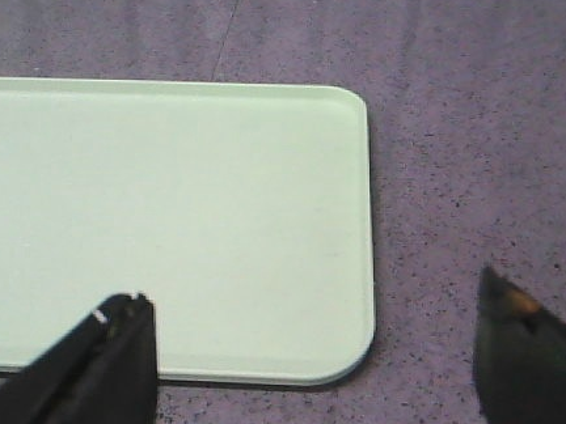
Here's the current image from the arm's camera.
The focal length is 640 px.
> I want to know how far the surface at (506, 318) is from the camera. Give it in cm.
Depth: 9.9 centimetres.
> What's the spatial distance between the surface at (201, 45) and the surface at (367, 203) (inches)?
I get 10.6 inches.
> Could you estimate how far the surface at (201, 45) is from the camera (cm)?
About 58.7 centimetres from the camera.
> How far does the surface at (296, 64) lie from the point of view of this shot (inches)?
The depth is 21.9 inches.
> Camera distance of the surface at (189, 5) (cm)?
65.4 centimetres or so.
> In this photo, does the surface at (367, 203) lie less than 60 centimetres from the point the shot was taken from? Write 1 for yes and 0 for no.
1
